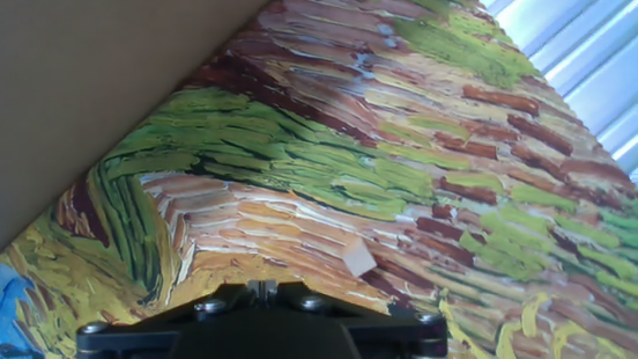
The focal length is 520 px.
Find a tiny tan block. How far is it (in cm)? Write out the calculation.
Location: (356, 254)
Edge pixels: (349, 243), (365, 271)
Size in pixels = √((365 - 349)² + (271 - 243)²) = 32 px
Real size ≈ 2.3 cm
Depth = focal length · real size / size in pixels = 520 · 2.3 / 32 = 37.4 cm
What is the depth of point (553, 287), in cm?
40.0
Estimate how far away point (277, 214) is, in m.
0.405
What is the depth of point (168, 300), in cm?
41.6
